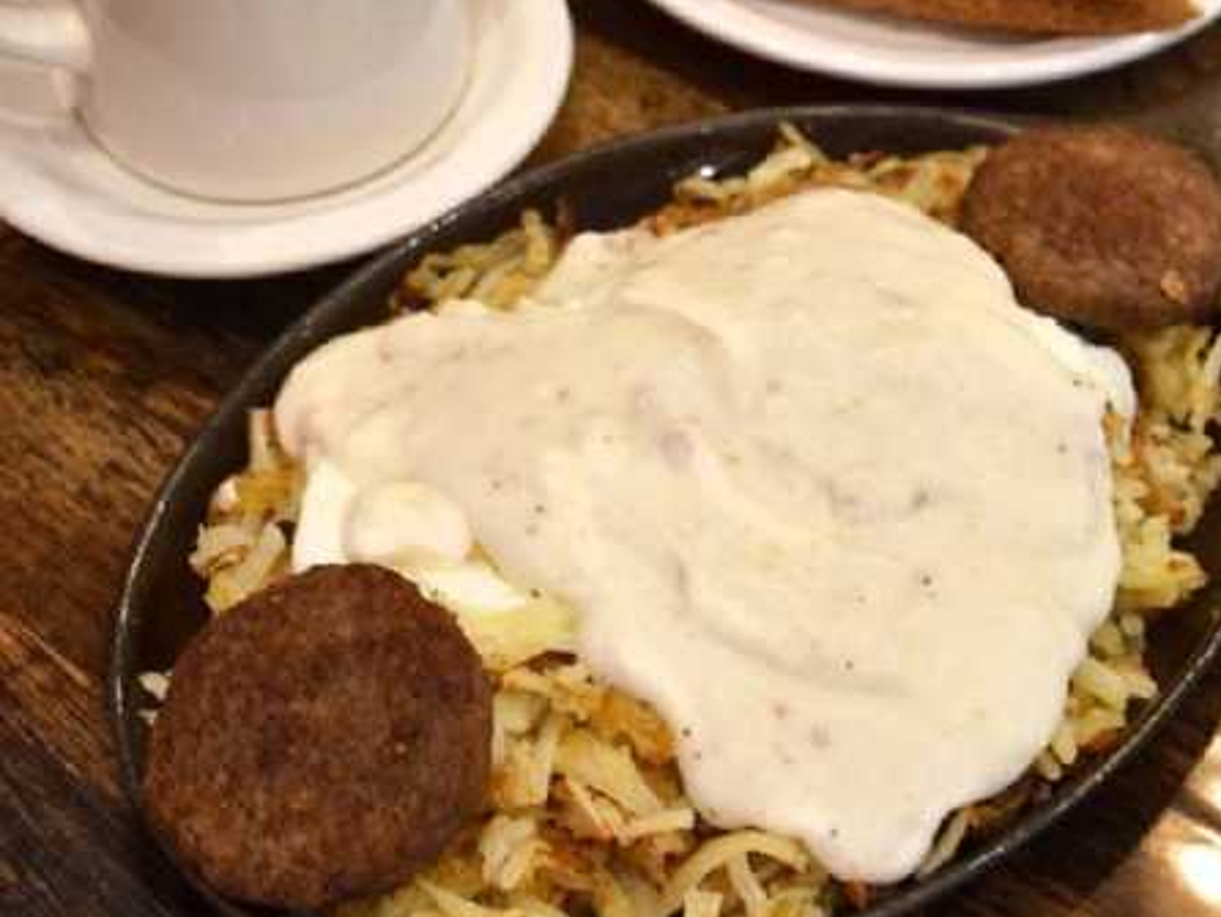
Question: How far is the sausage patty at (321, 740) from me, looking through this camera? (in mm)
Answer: approx. 505 mm

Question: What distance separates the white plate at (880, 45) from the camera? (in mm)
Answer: approx. 706 mm

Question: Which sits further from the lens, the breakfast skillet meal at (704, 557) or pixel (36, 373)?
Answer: pixel (36, 373)

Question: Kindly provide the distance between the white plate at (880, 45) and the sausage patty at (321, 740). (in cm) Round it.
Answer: approx. 26 cm

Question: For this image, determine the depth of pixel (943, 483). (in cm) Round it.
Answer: approx. 55 cm

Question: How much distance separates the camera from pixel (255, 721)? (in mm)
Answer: approx. 507 mm

